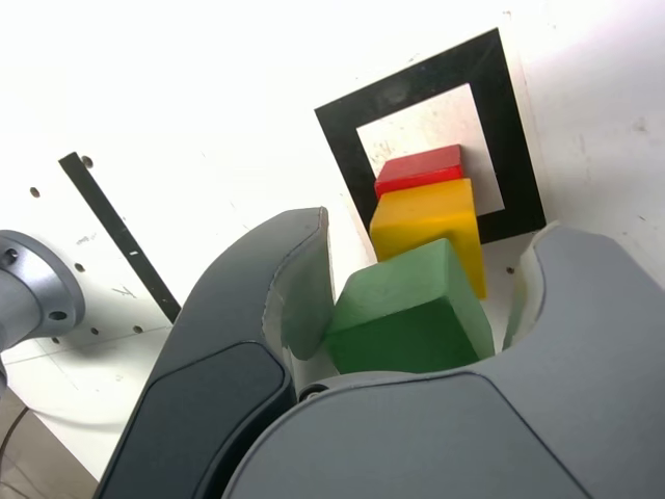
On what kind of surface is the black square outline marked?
It is marked on a flat white surface.
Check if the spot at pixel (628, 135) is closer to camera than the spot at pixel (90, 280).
Yes.
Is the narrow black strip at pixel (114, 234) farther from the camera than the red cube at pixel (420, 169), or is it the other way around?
the narrow black strip
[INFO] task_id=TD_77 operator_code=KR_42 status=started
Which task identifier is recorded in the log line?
TD_77
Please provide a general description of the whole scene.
A grey gripper is positioned around a green block, with a yellow block and a red block lined up beyond it. The blocks are near a black square outline on a white surface. A separate black strip and part of a metallic, rounded object are visible on the left.
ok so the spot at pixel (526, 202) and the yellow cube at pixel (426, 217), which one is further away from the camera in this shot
The farther one is the spot at pixel (526, 202).
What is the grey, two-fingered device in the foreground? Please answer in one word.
Gripper
